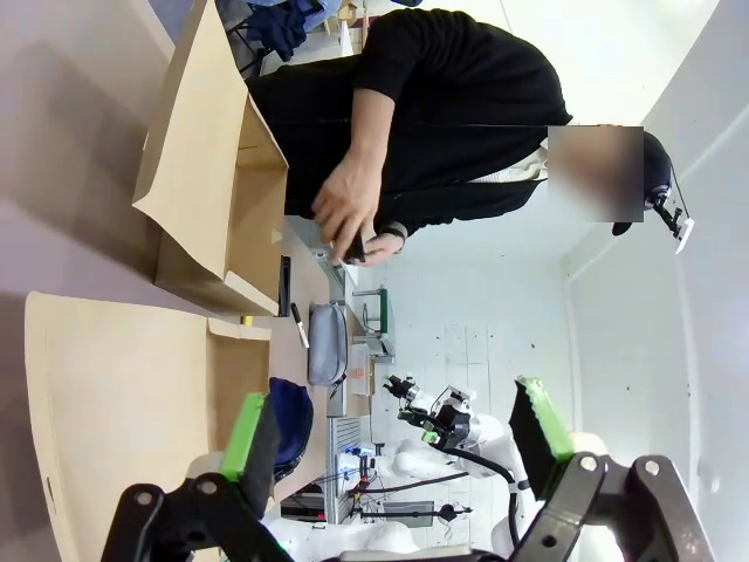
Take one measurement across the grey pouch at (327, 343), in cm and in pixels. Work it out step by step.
True size ≈ 21.8 cm
Endpoints: (327, 305), (327, 385)
Size in the image = 385 - 305 = 80 px
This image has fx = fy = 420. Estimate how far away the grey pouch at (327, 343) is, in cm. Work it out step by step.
Distance = focal length * true size / size in the image = 420 * 21.8 / 80 = 114.5 cm
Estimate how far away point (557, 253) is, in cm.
398.1
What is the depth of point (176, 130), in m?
0.253
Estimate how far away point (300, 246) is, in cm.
98.5
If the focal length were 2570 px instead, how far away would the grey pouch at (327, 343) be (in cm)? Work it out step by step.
Distance = focal length * true size / size in the image = 2570 * 21.8 / 80 = 700.3 cm
